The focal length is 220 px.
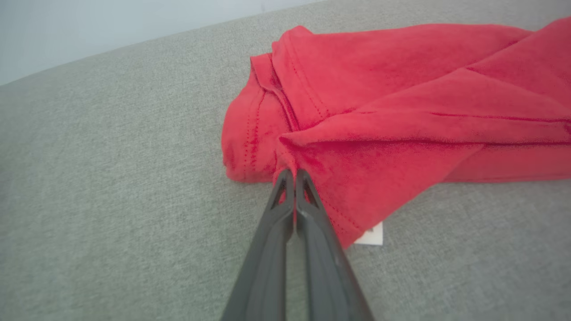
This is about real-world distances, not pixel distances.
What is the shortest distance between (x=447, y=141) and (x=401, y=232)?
0.052 metres

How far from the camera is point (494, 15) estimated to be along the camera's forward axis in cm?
21.1

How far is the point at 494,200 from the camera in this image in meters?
0.115

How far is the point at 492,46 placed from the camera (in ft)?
0.476

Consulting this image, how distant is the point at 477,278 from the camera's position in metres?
0.099

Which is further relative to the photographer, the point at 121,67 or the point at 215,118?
the point at 121,67

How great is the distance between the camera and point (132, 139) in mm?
143

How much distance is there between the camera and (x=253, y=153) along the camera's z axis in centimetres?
11.5

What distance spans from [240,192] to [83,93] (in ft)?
0.561

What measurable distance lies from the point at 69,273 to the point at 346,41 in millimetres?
217

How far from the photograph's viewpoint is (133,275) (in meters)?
0.104

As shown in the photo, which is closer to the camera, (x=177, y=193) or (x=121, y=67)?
(x=177, y=193)

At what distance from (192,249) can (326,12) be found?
0.825ft

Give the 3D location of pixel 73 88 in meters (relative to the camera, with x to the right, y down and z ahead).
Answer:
(-0.184, -0.070, 0.177)

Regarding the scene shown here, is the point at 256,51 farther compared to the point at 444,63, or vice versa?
the point at 256,51

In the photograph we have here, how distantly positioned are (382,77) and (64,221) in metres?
0.215

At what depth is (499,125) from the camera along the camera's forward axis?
106 mm

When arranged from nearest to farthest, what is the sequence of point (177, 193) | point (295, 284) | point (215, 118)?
point (295, 284) → point (177, 193) → point (215, 118)

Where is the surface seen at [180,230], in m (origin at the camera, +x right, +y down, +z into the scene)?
(-0.056, 0.032, 0.113)

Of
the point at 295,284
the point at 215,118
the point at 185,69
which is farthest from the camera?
the point at 185,69

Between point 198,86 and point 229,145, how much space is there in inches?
3.21

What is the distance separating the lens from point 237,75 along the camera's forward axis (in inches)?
6.67

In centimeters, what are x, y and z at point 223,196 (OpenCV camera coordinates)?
(-3.5, 1.5, 12.1)
